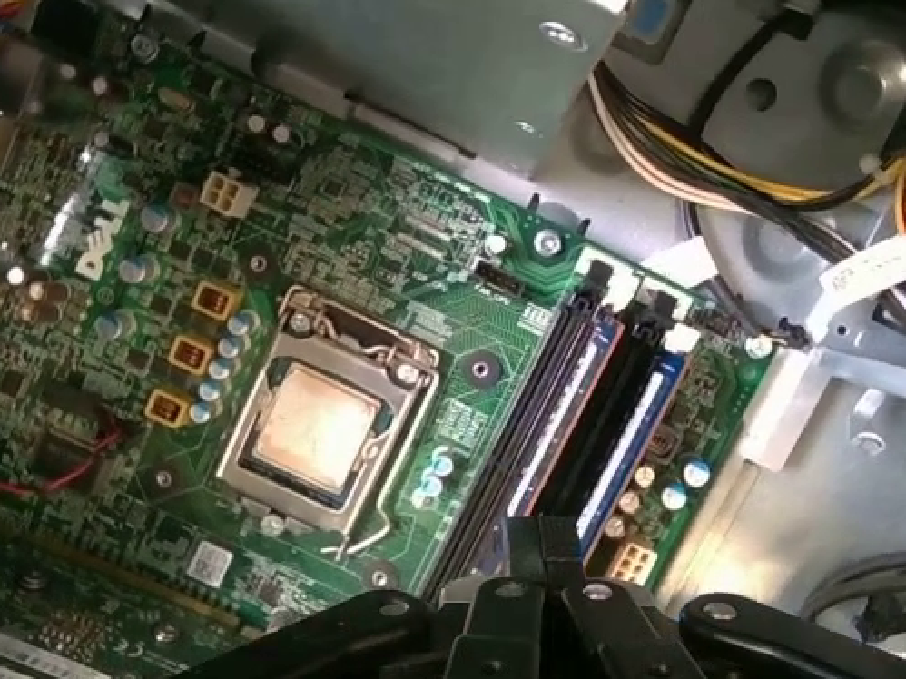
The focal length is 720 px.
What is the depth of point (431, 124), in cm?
20.3
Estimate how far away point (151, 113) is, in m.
0.212
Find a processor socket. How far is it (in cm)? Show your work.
Location: (320, 423)
Edge pixels: (285, 514), (371, 320)
Span in pixels = sqrt((371 - 285)^2 + (514 - 320)^2) = 212 px
True span ≈ 6.6 cm
Distance from the camera = focal length * true span / span in pixels = 720 * 6.6 / 212 = 22.4 cm
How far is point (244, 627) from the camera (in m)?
0.225
